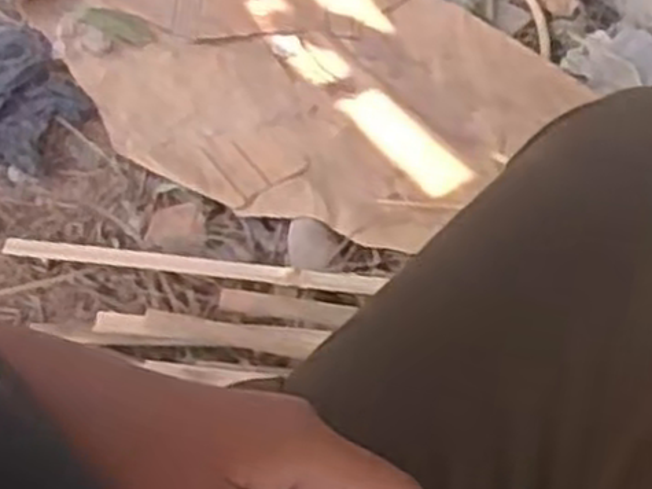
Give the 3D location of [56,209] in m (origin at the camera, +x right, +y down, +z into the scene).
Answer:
(-0.310, -0.040, 1.180)

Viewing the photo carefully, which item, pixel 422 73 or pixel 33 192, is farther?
pixel 422 73

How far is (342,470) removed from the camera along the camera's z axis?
14.48 inches

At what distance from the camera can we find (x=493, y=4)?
1.448m

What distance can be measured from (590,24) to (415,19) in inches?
9.25

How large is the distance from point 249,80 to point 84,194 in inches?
10.80

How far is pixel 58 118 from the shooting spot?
128.0cm

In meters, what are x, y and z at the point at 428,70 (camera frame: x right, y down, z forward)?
(0.136, -0.229, 1.363)

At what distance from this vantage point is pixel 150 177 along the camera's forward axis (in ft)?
3.997

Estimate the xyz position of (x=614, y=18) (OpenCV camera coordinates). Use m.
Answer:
(0.382, -0.299, 1.378)

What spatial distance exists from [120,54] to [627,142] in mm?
984

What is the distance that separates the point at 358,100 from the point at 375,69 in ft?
0.322

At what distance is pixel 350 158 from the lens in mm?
1223

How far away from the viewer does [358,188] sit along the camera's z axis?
1.188 metres

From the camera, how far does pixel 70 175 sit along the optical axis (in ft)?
4.015

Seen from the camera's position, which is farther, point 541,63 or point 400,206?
point 541,63

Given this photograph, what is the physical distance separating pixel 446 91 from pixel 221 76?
292 mm

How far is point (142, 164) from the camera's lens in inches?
48.67

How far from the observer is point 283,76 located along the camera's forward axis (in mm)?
1355

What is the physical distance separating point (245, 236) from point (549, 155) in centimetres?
66.6

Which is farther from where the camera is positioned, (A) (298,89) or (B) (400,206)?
(A) (298,89)
